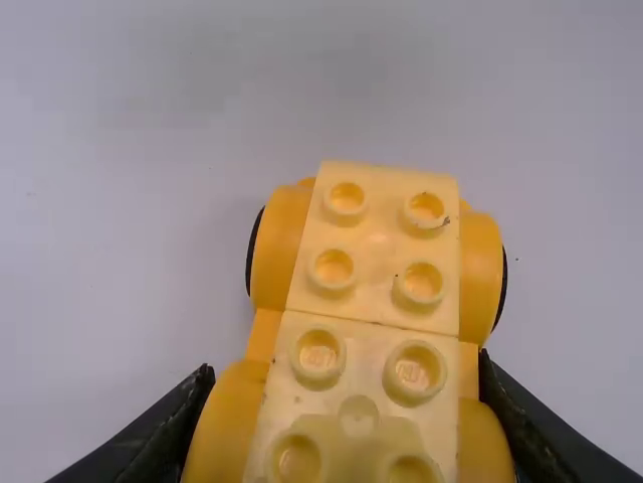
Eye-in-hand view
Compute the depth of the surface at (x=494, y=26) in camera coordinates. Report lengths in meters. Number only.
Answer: 0.188
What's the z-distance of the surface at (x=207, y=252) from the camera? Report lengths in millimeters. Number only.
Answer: 121
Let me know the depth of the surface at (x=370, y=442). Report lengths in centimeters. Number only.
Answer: 6.1
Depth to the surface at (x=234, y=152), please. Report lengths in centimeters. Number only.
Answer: 14.2
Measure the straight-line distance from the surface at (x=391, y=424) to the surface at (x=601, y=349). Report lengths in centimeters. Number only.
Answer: 8.0
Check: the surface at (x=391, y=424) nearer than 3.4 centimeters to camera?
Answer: No.
